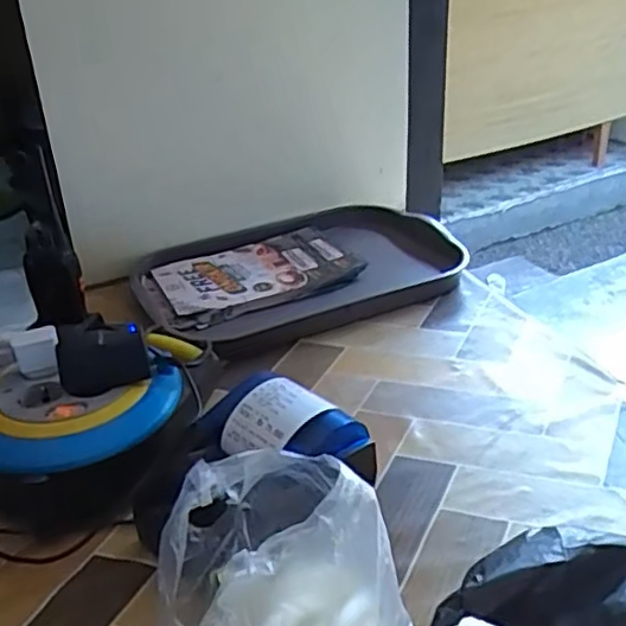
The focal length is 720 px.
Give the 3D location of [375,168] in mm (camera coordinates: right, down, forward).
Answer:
(94, -218, 1075)

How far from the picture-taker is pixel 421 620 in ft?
1.623

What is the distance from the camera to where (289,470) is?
0.439 meters

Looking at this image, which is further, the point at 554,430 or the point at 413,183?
the point at 413,183

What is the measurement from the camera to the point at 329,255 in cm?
94.7

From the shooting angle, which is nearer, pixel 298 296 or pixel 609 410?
pixel 609 410

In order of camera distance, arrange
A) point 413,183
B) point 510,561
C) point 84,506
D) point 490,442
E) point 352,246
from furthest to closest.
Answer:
point 413,183
point 352,246
point 490,442
point 84,506
point 510,561

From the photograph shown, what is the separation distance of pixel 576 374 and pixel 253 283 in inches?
15.04

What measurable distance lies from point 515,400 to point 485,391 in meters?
0.029

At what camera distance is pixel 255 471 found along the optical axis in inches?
16.90

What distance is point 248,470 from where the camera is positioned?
1.406 feet

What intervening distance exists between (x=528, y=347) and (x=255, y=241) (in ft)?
1.360

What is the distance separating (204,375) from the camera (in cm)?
63.8

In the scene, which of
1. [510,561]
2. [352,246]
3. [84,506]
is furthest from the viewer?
[352,246]

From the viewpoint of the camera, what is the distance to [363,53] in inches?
39.56

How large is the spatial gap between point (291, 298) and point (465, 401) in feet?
0.866

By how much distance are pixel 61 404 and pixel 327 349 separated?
0.304 meters

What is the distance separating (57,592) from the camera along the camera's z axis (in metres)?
0.509

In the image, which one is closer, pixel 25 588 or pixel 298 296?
pixel 25 588

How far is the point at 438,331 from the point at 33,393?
0.431m

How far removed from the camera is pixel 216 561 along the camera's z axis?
1.463 ft

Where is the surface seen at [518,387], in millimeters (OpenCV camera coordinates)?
(202, 72, 715)

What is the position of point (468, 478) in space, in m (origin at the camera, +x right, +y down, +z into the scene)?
(0.128, 0.136, 0.603)
